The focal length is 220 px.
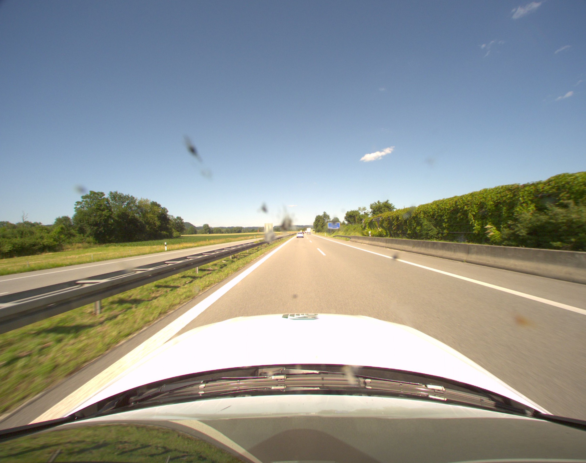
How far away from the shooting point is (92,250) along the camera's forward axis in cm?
4656

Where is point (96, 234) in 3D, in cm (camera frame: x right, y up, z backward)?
(-5831, -113, -6379)

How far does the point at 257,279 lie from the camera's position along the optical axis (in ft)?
22.8

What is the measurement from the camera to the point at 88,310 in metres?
4.22

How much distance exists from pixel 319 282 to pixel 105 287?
16.1 ft

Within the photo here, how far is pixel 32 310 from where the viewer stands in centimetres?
286

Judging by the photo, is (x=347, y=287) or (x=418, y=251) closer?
(x=347, y=287)

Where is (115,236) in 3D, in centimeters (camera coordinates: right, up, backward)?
(-6027, -218, -7263)

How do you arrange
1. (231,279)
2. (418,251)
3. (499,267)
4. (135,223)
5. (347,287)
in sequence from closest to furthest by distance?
(347,287)
(231,279)
(499,267)
(418,251)
(135,223)

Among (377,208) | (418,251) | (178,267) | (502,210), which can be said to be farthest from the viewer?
(377,208)

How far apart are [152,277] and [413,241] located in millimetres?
15761

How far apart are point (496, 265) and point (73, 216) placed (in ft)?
287

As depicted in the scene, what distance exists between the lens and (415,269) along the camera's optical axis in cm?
848

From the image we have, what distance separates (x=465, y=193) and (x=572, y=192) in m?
5.30

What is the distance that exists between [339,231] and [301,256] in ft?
185

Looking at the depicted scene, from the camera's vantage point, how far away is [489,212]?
434 inches

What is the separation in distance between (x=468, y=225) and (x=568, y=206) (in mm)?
5742

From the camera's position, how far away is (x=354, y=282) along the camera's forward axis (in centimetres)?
642

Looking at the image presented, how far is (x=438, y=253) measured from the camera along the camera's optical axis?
12680mm

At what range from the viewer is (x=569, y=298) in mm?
4787

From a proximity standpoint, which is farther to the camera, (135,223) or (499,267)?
(135,223)

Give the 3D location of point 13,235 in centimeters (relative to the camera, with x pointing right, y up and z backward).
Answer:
(-5474, -98, -4237)
